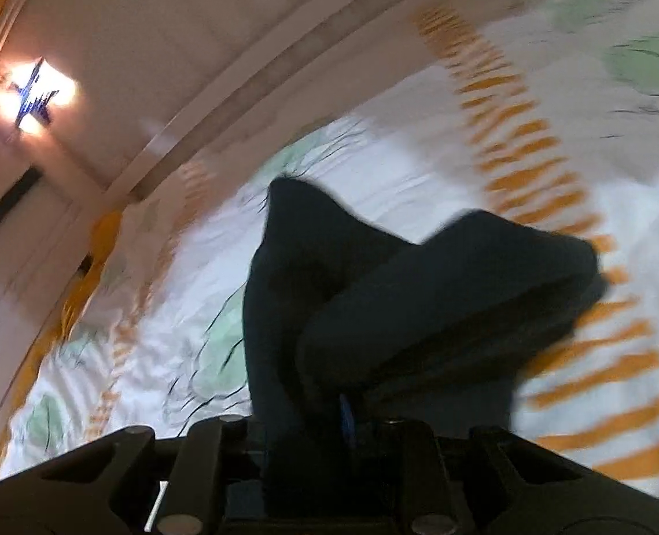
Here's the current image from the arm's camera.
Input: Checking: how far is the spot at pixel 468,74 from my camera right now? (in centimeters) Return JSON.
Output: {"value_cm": 59.8}
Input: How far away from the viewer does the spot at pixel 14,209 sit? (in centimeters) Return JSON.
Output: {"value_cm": 115.3}
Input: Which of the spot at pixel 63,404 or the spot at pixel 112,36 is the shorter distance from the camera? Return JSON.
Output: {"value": "spot at pixel 63,404"}
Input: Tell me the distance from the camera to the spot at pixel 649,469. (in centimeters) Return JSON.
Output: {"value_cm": 15.7}
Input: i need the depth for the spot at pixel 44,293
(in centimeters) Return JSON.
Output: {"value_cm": 115.0}
